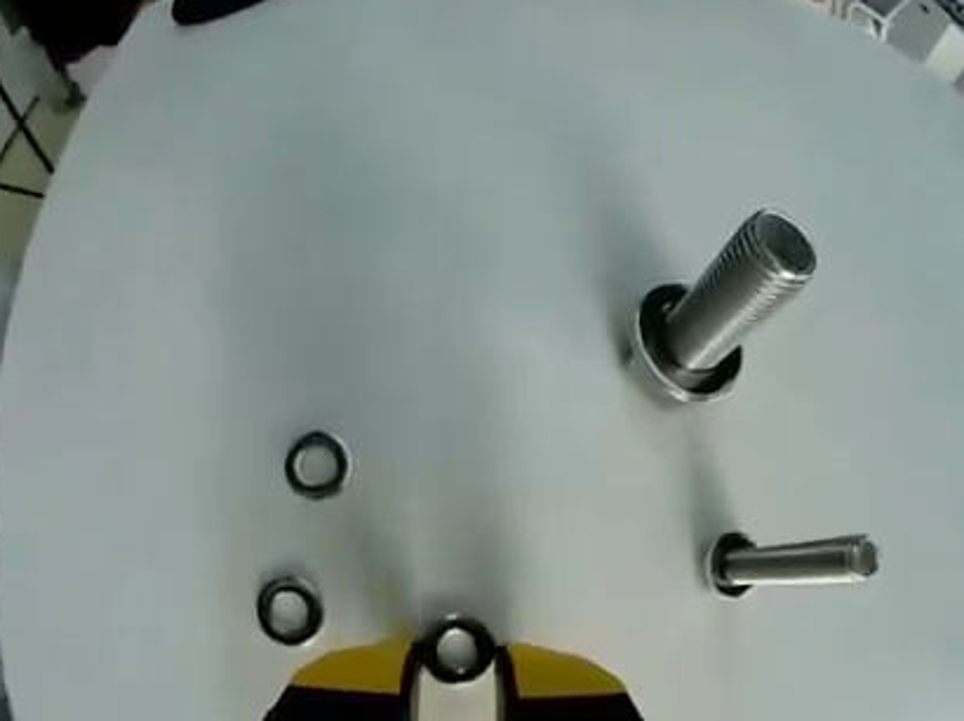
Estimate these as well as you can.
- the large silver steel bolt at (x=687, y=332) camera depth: 0.117 m
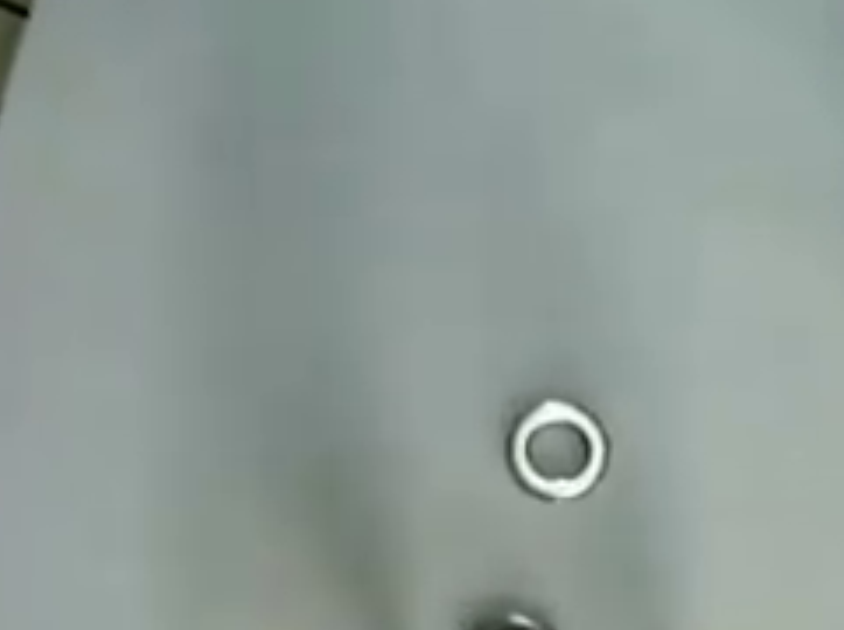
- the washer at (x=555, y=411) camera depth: 0.144 m
